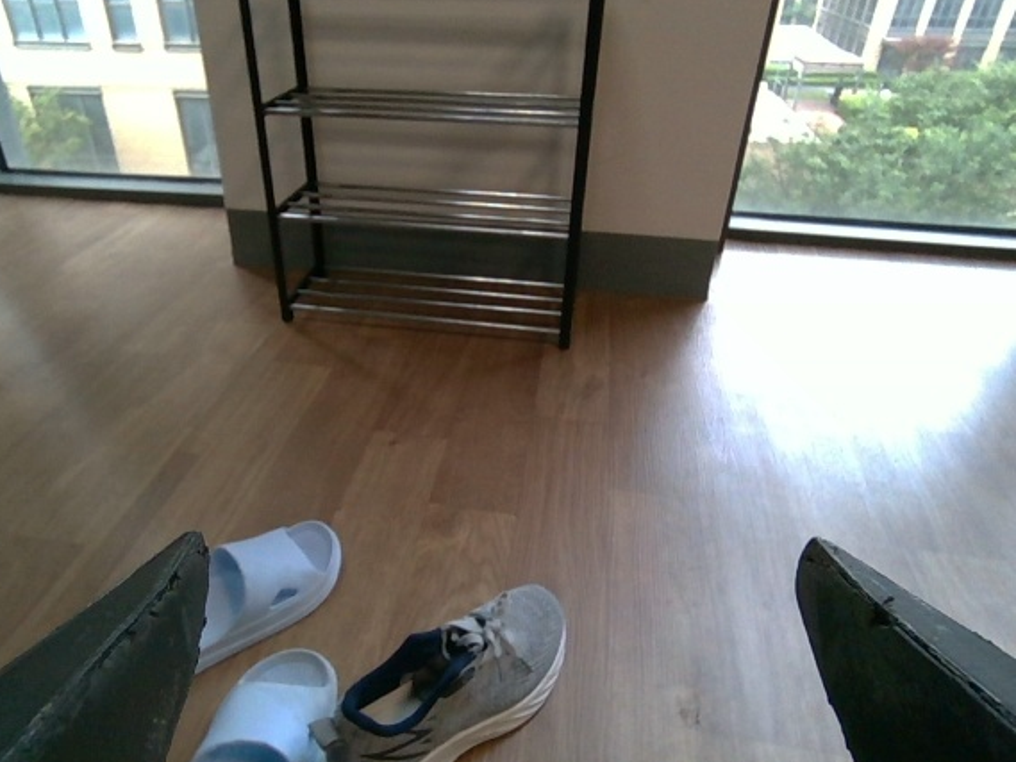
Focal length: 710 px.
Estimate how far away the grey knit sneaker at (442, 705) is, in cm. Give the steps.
Physical size ≈ 9.4 cm
Endpoints: (399, 649), (473, 745)
Size in pixels = √((473 − 399)² + (745 − 649)²) = 121 px
Distance from the camera = focal length × physical size / size in pixels = 710 × 9.4 / 121 = 55.2 cm
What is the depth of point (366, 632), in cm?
69.8
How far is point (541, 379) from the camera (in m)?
1.087
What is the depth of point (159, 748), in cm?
8.6
